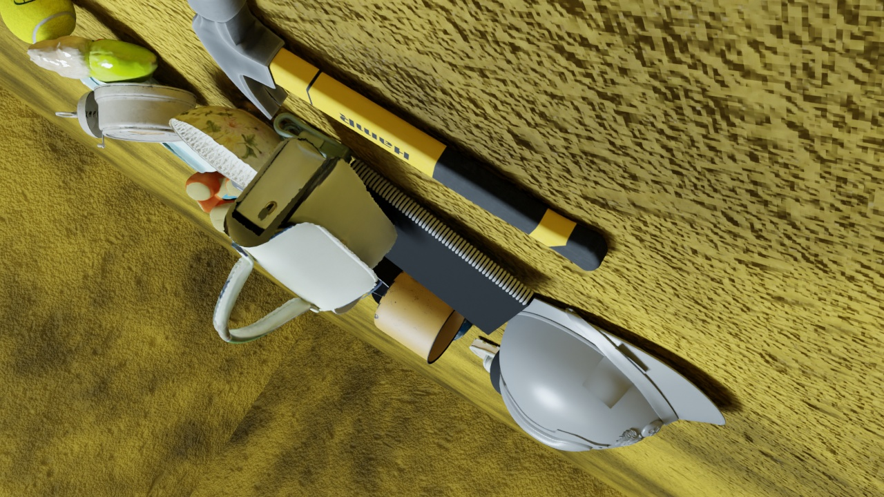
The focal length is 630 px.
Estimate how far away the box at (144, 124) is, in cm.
81.5
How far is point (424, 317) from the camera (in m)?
0.800
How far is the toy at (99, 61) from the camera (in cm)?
65.7
